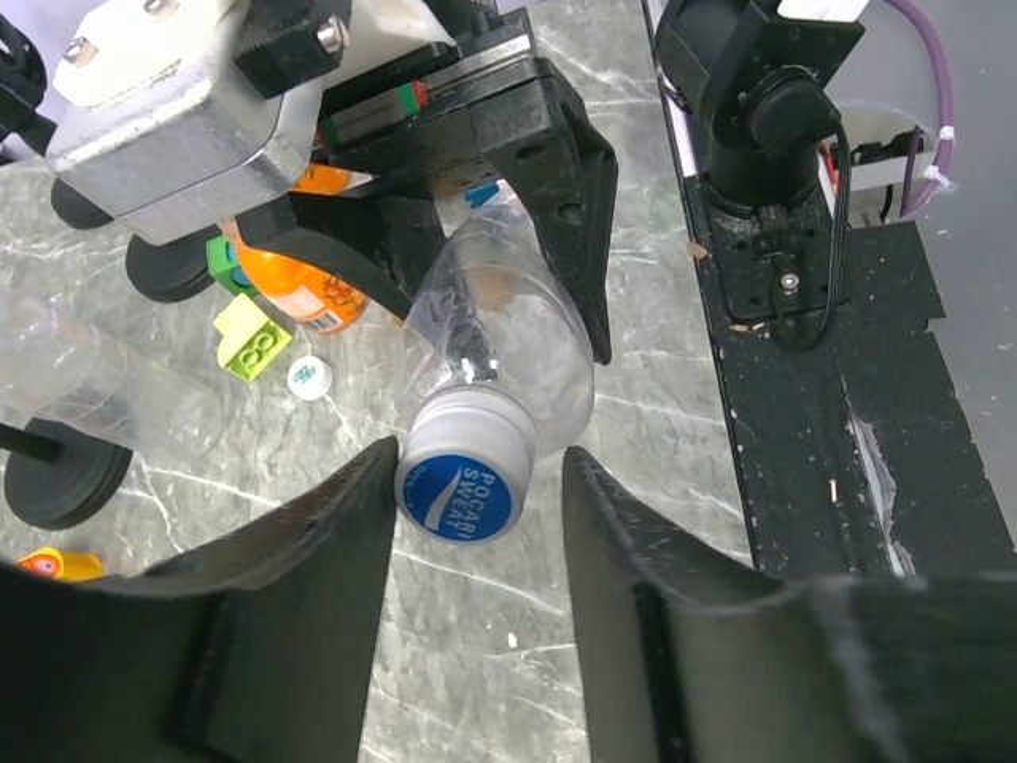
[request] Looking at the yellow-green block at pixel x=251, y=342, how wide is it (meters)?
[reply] About 0.050 m
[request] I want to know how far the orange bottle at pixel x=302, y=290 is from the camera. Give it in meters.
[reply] About 0.411 m
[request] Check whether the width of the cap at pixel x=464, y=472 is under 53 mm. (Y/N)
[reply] Y
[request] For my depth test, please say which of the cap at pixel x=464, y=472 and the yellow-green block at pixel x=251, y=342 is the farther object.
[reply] The yellow-green block
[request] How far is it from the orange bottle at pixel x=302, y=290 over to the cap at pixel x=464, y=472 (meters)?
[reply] About 0.316 m
